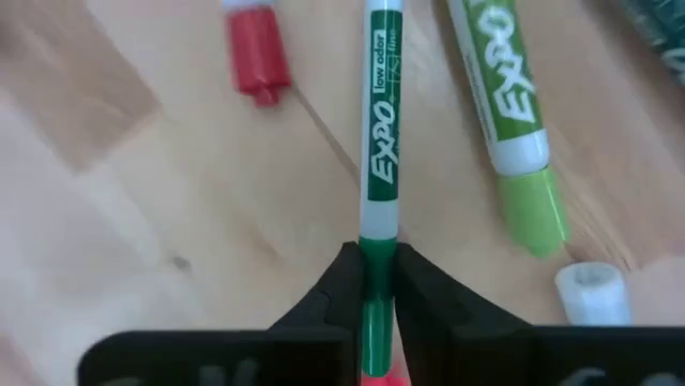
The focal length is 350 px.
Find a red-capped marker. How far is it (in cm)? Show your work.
Location: (258, 48)
Endpoints: (231, 55), (282, 48)
Size in pixels = √((282 − 231)² + (55 − 48)²) = 51 px
Physical size ≈ 1.6 cm
Distance from the camera = focal length × physical size ÷ size in pixels = 350 × 1.6 ÷ 51 = 11.0 cm
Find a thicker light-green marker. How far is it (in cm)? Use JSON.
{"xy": [513, 119], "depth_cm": 9.9}
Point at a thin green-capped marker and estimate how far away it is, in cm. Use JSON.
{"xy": [382, 161], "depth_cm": 9.7}
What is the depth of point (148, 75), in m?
0.120
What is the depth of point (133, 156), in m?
0.126
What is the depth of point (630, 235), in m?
0.117
